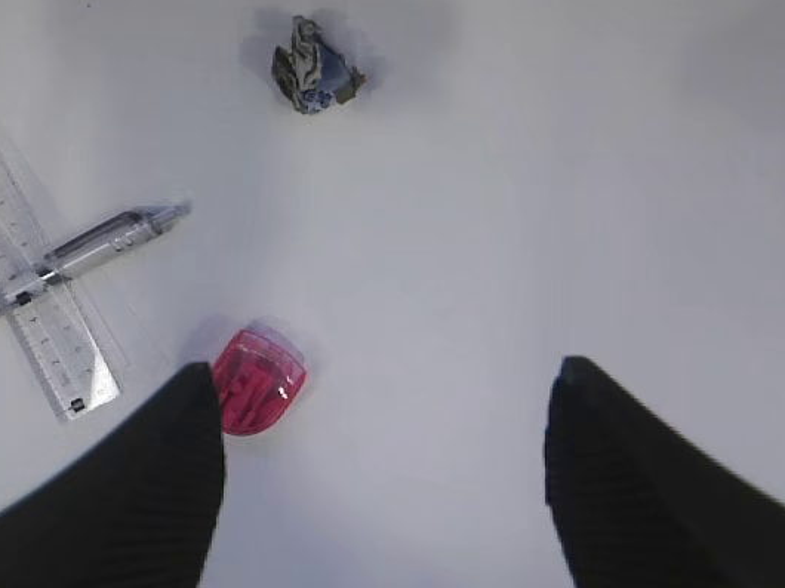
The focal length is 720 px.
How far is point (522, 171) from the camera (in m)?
0.33
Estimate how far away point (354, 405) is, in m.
0.33
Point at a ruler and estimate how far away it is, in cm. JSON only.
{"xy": [8, 240], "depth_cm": 31.2}
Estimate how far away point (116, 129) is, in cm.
31.5
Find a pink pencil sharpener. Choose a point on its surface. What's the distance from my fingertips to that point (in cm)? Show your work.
Where the fingertips would meet: pixel (380, 380), depth: about 12.1 cm
Pink pencil sharpener: pixel (259, 384), depth: about 31.1 cm
Forward = object depth - fingertip depth = 31.1 - 12.1 = 19.0 cm
Right of the fingertips: about -5.4 cm
Down from the fingertips: about 4.2 cm
Total distance = sqrt(forward^2 + right^2 + down^2) = sqrt(19.0^2 + (-5.4)^2 + 4.2^2) = 20.2 cm
